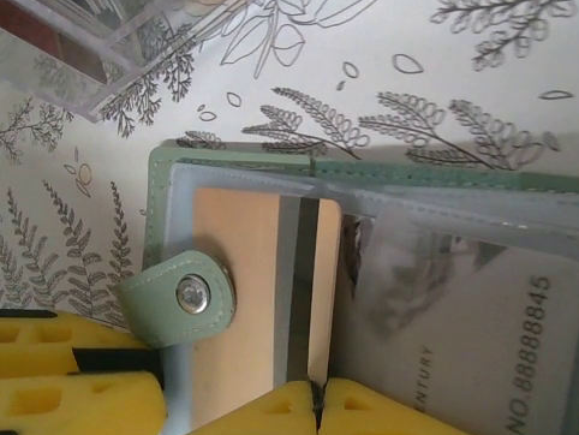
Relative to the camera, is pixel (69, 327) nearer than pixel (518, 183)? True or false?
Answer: False.
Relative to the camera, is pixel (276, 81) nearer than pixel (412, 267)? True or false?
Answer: False.
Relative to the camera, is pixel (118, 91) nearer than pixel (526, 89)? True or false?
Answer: False.
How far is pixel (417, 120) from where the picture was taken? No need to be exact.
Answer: Approximately 10 cm.
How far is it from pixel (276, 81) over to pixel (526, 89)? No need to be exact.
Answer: About 6 cm.
